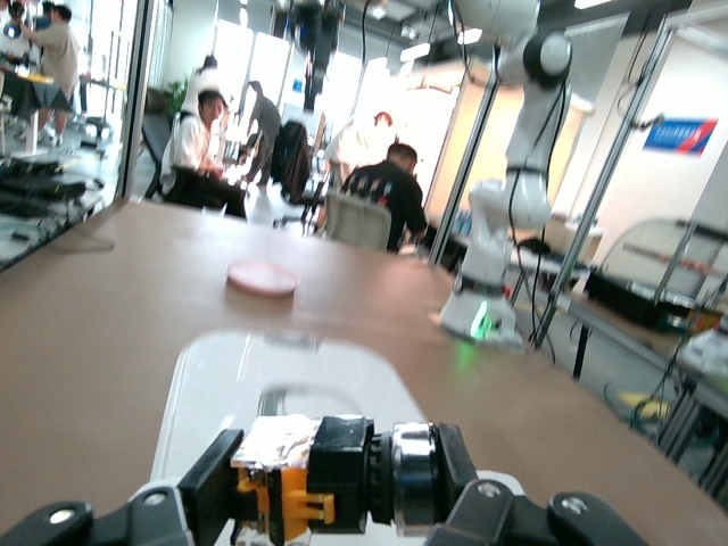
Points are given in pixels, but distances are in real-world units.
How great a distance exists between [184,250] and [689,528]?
1192mm

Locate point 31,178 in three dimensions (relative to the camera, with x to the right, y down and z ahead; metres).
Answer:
(-0.937, -0.278, 1.216)

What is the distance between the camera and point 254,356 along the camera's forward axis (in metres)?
0.46

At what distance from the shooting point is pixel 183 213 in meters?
1.54

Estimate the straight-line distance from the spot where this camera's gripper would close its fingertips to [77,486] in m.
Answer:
0.42

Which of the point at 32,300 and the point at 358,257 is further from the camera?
the point at 358,257

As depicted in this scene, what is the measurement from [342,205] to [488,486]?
2.47m

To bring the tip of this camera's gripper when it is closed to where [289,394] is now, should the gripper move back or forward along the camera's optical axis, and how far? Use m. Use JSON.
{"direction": "forward", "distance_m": 0.254}

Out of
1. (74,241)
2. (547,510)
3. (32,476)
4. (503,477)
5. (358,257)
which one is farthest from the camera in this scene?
(358,257)

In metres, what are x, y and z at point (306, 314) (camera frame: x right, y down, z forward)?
(-0.139, 0.084, 1.006)

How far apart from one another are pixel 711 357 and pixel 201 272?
159.9cm

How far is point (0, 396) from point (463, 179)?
1.60m

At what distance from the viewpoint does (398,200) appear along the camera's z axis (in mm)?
2518

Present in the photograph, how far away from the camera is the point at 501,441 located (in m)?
0.73

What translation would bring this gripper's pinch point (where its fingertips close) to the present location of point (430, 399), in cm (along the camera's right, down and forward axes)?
(12.3, 15.8, 63.0)

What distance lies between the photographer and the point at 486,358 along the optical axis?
1045mm

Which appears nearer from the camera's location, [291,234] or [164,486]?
[164,486]

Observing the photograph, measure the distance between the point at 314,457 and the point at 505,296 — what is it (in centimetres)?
119.9

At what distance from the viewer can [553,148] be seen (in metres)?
1.08

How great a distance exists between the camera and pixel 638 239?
2063 mm

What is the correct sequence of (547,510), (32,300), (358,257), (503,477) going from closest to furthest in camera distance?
(547,510) < (503,477) < (32,300) < (358,257)

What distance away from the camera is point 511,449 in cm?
71.4

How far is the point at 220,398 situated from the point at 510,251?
904mm

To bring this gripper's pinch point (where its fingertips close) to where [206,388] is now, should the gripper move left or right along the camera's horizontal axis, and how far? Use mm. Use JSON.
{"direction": "left", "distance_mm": 133}

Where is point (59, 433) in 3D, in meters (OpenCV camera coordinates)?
(-0.349, 0.177, 0.495)

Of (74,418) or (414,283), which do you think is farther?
(414,283)

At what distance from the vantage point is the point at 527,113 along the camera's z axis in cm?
108.3
